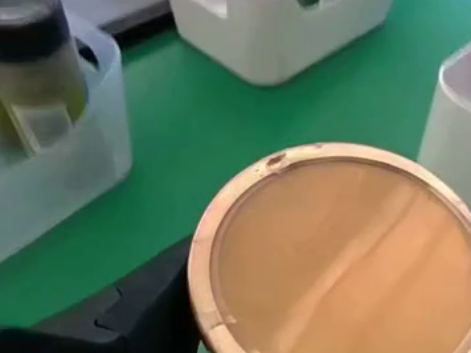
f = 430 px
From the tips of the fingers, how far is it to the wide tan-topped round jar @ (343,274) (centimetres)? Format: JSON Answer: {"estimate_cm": 3.1}
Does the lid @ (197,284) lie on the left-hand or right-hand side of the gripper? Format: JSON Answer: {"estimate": "left"}
